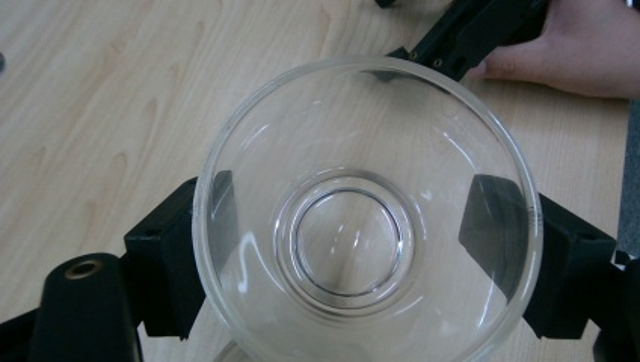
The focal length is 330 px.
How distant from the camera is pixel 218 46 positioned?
0.28 metres

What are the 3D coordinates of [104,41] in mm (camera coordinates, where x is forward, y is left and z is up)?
(287, 190, 124)

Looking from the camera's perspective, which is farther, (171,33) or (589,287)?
(171,33)

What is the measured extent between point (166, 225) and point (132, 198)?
198 millimetres

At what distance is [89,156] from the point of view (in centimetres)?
25.1

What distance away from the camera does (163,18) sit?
291 millimetres

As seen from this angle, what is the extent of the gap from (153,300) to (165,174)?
19.2 centimetres

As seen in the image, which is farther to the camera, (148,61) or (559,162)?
(148,61)

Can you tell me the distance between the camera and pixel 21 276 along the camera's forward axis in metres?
0.22

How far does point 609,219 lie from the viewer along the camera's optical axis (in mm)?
217

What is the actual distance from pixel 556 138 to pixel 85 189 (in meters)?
0.35

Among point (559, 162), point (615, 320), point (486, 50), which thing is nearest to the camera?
point (615, 320)

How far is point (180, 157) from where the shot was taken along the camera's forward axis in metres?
0.25

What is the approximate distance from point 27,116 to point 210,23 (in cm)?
16.8

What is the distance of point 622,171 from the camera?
22.6cm

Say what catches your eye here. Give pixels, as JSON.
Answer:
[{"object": "clear glass bowl", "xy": [344, 125]}]

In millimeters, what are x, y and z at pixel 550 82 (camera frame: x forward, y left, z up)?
(218, -154, 67)

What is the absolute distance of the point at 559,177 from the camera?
227 millimetres
